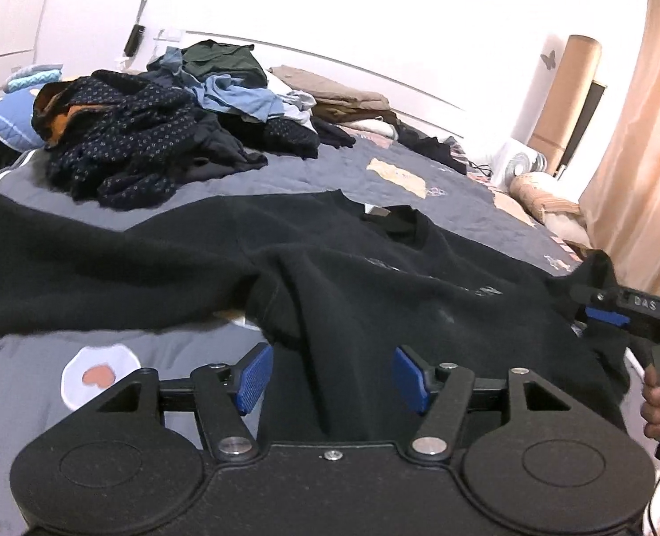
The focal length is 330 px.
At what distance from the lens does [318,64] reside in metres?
1.53

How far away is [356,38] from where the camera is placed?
4.881 feet

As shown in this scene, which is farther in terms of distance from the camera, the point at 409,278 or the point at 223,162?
the point at 223,162

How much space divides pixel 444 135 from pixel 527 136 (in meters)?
0.73

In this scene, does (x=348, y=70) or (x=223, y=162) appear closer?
(x=223, y=162)

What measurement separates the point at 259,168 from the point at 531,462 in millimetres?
666

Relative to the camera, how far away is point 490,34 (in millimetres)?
1529

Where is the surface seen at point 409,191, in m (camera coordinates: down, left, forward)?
(-0.210, -0.220, 0.886)

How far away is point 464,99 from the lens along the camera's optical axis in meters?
1.75

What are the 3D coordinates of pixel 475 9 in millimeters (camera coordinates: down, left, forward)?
(-1599, -888, 1432)

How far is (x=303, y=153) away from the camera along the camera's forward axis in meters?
0.83

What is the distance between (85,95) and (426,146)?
141.5 cm

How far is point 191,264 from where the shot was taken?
0.898ft

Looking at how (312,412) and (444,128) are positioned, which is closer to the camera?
(312,412)

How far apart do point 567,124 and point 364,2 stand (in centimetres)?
145.2

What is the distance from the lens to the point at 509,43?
1.57m

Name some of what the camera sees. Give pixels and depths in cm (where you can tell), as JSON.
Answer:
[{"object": "black sweater", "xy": [369, 279], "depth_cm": 34.8}, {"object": "grey quilted bed", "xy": [35, 376]}]

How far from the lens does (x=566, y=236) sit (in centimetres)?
142.5
